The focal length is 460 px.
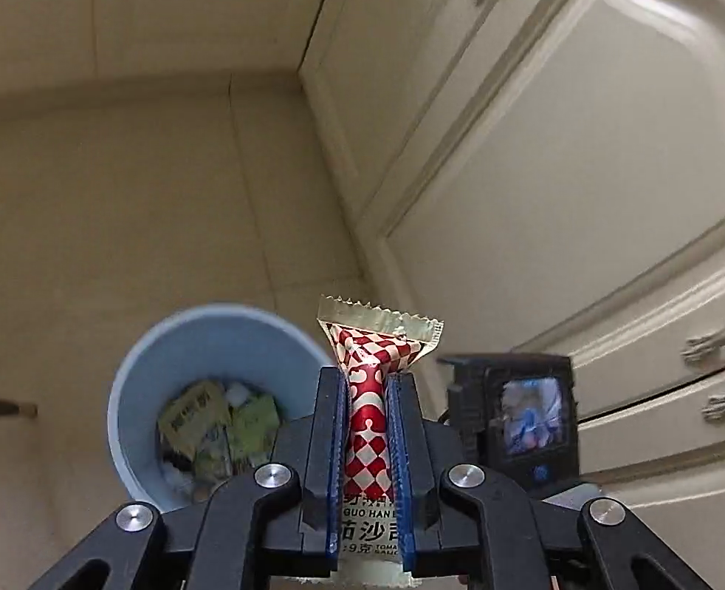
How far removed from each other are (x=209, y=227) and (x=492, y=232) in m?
0.47

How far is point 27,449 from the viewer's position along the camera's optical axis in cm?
50.9

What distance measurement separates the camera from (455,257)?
59.2 cm

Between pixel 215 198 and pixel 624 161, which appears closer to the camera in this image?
pixel 624 161

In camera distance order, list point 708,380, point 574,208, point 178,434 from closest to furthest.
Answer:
1. point 708,380
2. point 574,208
3. point 178,434

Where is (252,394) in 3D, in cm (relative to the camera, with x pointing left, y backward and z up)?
(14.9, -61.5, -13.6)

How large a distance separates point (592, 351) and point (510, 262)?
0.14 m

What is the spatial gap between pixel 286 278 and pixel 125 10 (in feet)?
1.86

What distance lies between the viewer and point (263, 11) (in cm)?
74.6

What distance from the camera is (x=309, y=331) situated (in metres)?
0.74

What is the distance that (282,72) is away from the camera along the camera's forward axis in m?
0.91

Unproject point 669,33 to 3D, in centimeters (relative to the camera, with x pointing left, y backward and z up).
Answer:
(-24.2, -26.2, 20.0)

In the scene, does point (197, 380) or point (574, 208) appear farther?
point (197, 380)

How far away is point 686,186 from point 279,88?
2.826 feet

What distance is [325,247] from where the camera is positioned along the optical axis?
32.04 inches

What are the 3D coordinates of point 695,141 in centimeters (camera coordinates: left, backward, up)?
(-25.4, -27.4, 11.3)

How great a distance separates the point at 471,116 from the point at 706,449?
1.410ft

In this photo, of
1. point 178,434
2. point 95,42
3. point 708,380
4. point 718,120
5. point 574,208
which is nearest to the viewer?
point 718,120

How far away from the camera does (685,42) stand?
252 mm

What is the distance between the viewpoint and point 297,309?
74.7 cm

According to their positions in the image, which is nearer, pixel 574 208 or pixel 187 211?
pixel 574 208

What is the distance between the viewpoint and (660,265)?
332 mm

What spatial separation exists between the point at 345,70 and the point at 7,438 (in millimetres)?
823
